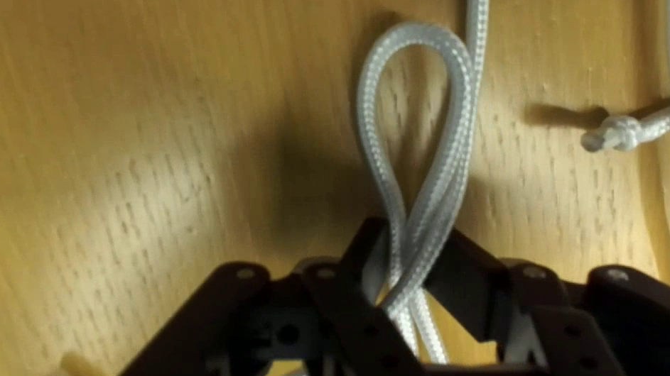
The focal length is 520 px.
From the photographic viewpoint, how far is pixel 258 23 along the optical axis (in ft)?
0.494

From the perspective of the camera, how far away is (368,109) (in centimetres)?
15.7

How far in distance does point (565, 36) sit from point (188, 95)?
0.377 feet

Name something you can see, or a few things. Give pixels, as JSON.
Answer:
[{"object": "string", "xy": [450, 182]}]

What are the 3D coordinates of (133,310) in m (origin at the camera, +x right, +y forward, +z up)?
(-0.068, 0.174, -0.041)

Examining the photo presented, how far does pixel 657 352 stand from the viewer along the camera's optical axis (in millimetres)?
105

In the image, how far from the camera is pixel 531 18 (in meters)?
0.158

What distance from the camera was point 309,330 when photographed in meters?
0.117

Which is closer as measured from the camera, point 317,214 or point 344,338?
point 344,338

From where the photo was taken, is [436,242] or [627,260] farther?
[627,260]

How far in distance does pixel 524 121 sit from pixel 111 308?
14.8 cm

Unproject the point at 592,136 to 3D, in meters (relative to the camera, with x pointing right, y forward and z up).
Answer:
(0.071, 0.147, 0.014)

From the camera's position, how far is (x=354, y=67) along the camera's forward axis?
157mm

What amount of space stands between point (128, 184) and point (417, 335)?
0.349ft

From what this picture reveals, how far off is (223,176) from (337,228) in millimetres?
41

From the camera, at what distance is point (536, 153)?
0.171 meters

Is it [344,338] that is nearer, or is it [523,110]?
[344,338]

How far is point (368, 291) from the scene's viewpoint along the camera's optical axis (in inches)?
4.75
